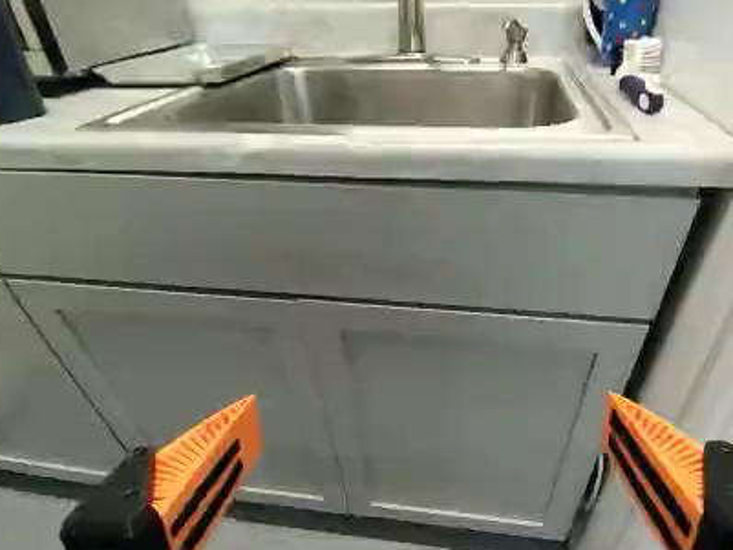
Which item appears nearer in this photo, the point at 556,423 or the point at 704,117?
the point at 704,117

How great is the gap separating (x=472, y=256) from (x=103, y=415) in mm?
805

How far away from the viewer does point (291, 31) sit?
0.997 m

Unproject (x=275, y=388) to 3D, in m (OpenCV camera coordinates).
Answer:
(-0.148, 0.188, 0.732)

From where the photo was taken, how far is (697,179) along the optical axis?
0.390m

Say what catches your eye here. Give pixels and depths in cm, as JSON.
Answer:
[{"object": "grey cabinets", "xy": [320, 386], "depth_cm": 70.1}]

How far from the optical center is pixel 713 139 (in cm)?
40.0

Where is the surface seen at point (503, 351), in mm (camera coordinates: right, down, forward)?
(186, 105, 568)

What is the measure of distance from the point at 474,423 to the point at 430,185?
1.273ft

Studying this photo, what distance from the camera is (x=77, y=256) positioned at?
2.221 ft

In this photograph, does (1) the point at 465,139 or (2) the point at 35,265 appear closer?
(1) the point at 465,139

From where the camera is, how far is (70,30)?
75.3cm

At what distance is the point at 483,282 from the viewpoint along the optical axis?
1.719 feet

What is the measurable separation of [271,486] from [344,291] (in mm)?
541

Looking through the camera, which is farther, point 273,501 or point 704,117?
point 273,501

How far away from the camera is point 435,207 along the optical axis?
0.488 m

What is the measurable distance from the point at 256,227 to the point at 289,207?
0.189 ft

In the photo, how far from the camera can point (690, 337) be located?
450 millimetres
